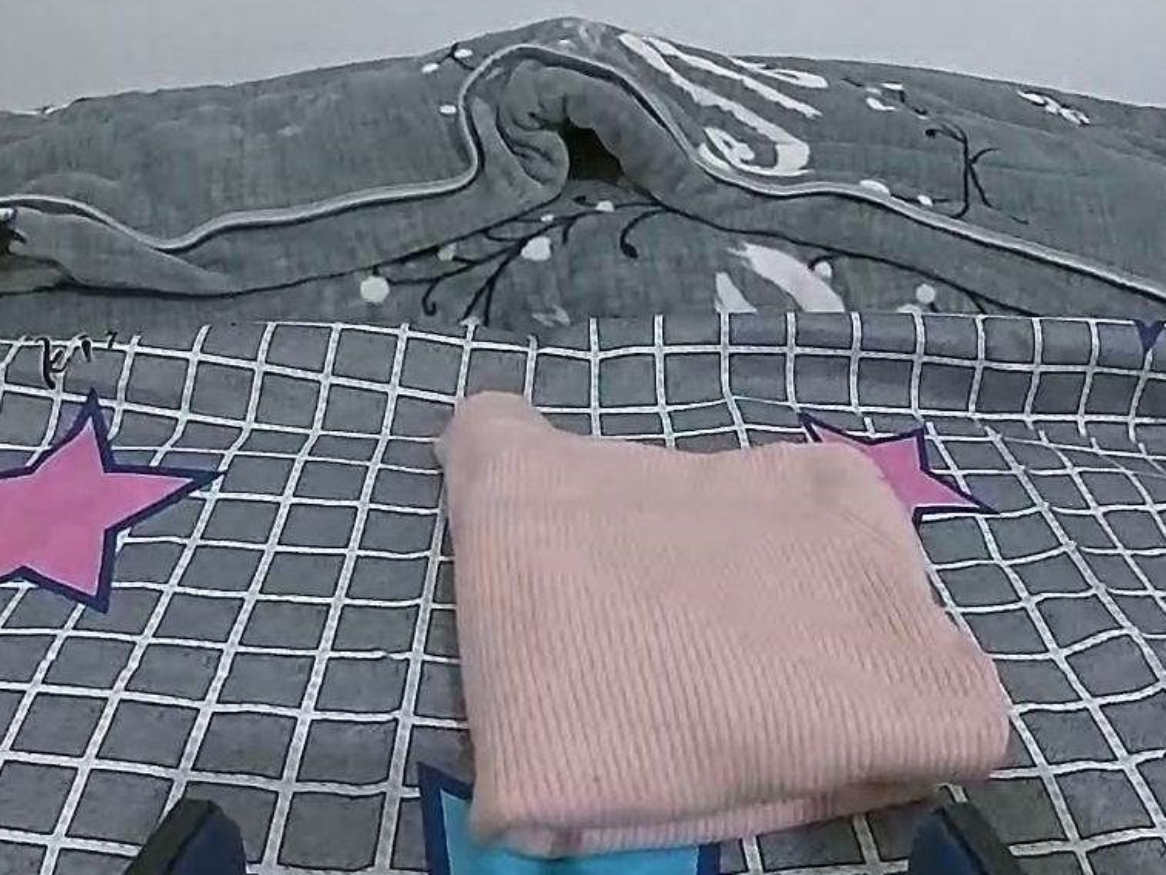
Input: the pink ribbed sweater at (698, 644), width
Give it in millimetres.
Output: Probably around 182 millimetres.
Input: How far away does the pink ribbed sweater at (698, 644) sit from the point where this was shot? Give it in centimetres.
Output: Maybe 32.1 centimetres.
